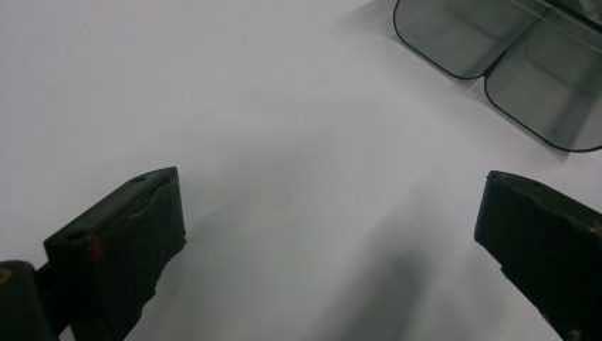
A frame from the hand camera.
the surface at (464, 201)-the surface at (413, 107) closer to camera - the surface at (464, 201)
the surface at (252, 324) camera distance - 9.4 cm
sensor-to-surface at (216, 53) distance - 15.1 cm
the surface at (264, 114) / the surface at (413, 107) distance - 7.4 cm
